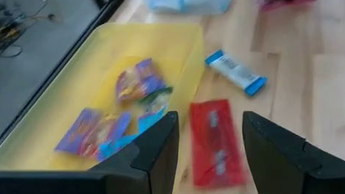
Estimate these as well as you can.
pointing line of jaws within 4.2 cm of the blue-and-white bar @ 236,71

no

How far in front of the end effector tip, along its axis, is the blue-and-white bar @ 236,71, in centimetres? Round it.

Around 22 cm forward.

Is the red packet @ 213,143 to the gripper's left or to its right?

Right!

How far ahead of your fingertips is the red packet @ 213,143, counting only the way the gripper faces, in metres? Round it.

0.14 m or so.

